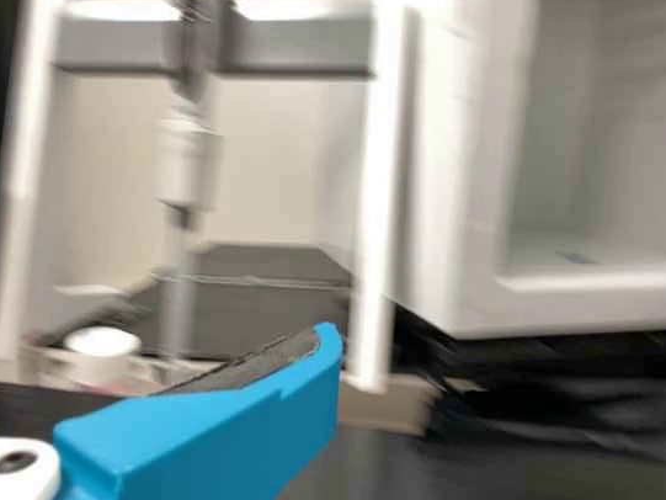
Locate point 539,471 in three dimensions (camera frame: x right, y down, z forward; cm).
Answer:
(11.2, 11.9, 30.0)

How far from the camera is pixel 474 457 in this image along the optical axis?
311mm

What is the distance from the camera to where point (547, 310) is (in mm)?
356

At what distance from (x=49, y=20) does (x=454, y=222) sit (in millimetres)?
300

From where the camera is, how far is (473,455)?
31.3cm

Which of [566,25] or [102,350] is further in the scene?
[566,25]

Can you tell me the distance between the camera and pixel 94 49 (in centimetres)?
37.3

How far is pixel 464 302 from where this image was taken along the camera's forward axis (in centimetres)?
34.1

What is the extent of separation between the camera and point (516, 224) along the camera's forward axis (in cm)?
66.9

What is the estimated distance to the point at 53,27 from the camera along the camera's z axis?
378 mm

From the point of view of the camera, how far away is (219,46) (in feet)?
1.176

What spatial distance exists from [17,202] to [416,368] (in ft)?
1.051

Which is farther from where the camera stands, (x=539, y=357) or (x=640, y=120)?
(x=640, y=120)

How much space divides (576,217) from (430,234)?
1.206 feet

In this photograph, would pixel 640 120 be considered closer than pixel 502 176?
No

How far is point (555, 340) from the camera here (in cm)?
37.0

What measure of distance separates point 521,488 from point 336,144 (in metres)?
0.409

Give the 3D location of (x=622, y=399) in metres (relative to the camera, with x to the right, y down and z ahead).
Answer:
(0.191, 0.099, 0.368)

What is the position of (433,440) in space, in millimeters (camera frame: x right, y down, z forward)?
(60, 113, 328)

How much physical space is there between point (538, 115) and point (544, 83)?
3.5 cm

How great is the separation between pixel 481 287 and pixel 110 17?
29.5 centimetres
